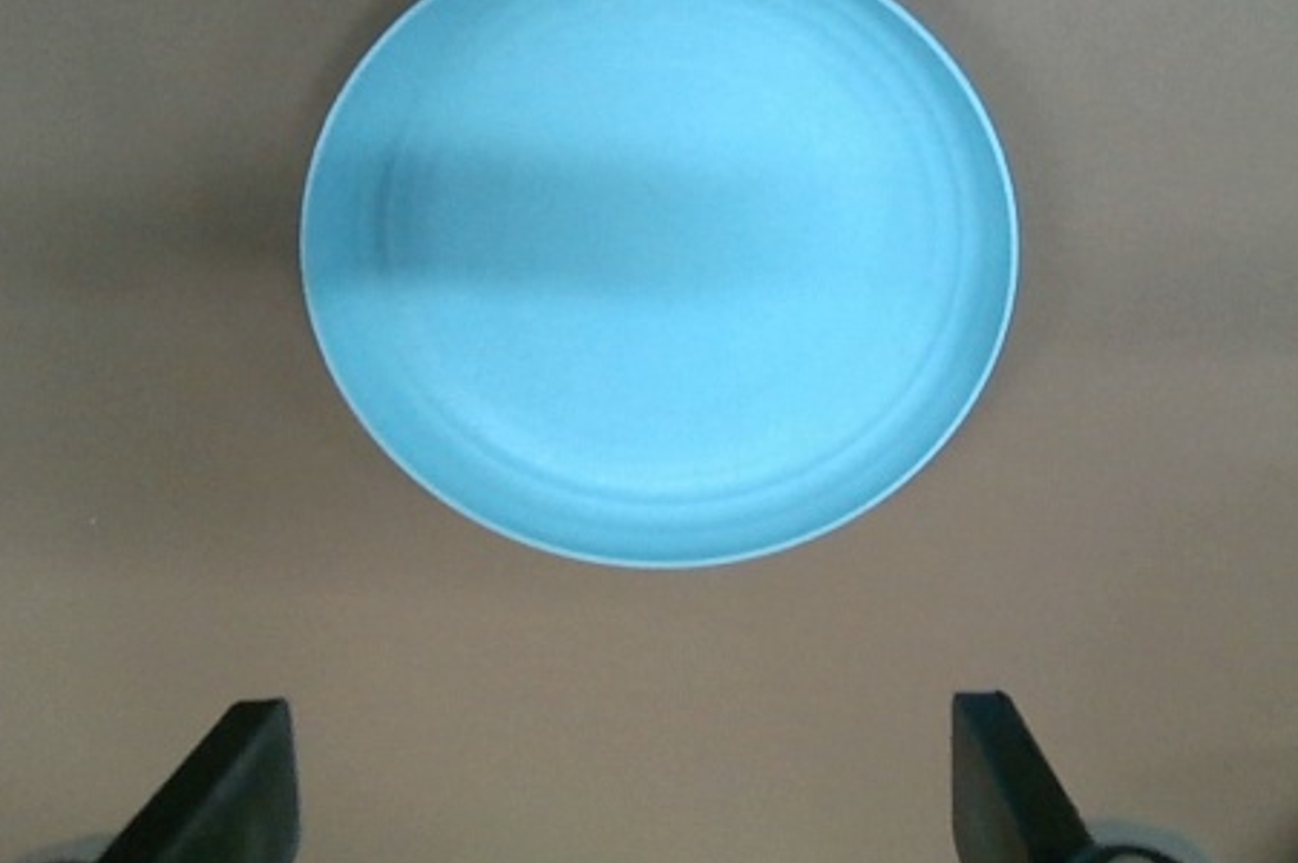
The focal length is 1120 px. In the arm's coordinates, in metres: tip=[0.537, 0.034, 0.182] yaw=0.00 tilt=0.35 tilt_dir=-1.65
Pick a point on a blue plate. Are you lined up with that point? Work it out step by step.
Blue plate: at (660, 243)
Going straight down, the gripper lands at: (671, 230)
Gap right in the picture ≈ -0.003 m
Gap up in the picture ≈ -0.004 m
Picture right, in the arm's axes = (cos(yaw), sin(yaw)) = (cos(0.00), sin(0.00)) = (1.000, 0.000)
Picture up, in the arm's axes = (-sin(yaw), cos(yaw)) = (0.000, 1.000)
Move = gap right × picture right + gap up × picture up = -0.003 × (1.000, 0.000) + (-0.004) × (0.000, 1.000) = (-0.003, -0.004) m
Goal = tip + move = (0.537, 0.034) + (-0.003, -0.004) = (0.534, 0.030) m
Distance to move = √((-0.003)² + (-0.004)²) = 0.005 m
Lined up (within 0.02 m)? 0.005 < 0.02, so yes
